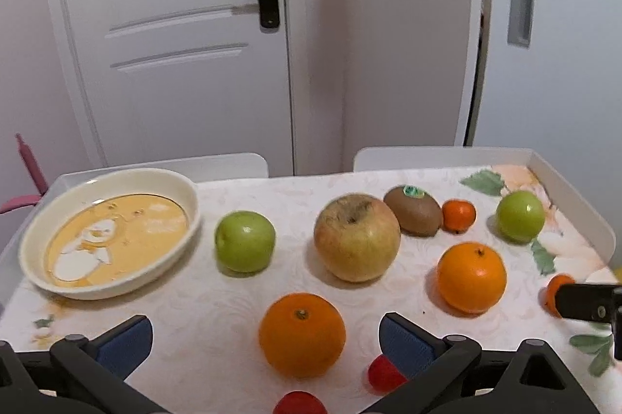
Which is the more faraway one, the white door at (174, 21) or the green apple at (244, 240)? The white door.
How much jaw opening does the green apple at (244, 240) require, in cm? 5.1cm.
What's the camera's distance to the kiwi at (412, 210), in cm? 33.1cm.
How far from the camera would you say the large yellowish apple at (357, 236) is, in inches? 10.6in.
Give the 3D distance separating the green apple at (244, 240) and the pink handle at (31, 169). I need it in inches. 17.6in.
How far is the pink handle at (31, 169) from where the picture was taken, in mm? 507mm.
